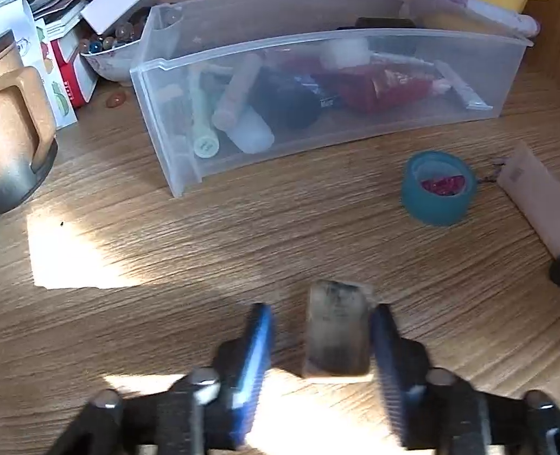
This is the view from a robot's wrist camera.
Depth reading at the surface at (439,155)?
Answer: 6.4 inches
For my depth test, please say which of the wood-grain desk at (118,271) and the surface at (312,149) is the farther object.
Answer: the surface at (312,149)
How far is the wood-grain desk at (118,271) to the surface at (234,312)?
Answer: 2.6 inches
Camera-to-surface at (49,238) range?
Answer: 6.7 inches
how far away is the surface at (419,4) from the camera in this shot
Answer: 10.1 inches
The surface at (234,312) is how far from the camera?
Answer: 5.3 inches
